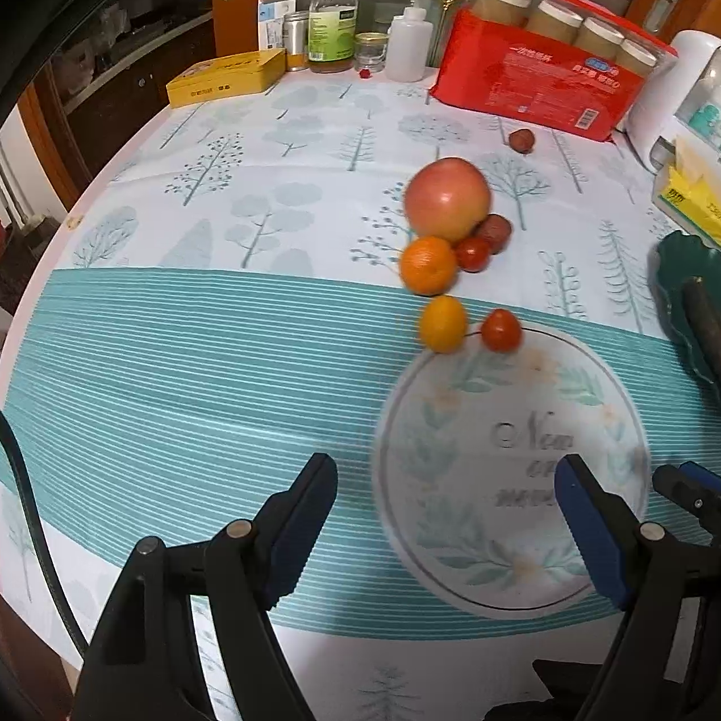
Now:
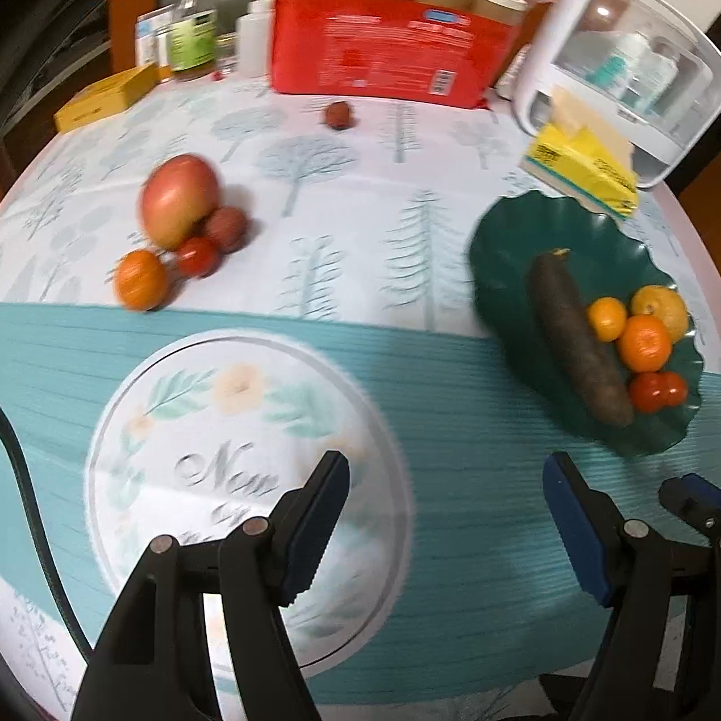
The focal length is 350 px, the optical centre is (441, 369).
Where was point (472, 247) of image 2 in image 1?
[654, 274]
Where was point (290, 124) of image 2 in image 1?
[477, 139]
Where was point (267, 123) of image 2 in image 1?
[455, 134]
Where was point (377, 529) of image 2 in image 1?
[634, 469]
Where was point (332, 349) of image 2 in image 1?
[590, 342]
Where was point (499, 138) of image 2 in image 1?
[630, 174]
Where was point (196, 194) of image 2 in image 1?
[481, 199]
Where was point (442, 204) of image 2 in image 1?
[620, 234]
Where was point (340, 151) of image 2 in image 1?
[534, 175]
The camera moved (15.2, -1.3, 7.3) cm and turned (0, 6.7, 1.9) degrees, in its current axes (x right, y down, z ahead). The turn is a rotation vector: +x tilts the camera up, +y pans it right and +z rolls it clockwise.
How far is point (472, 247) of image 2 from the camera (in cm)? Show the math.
Match in image 1: (654, 274)
Lens distortion: too large to triangulate
Estimated depth ~ 22.7 cm
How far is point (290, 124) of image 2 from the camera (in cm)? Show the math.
Match in image 1: (477, 139)
Lens distortion: too large to triangulate
Estimated depth ~ 27.6 cm
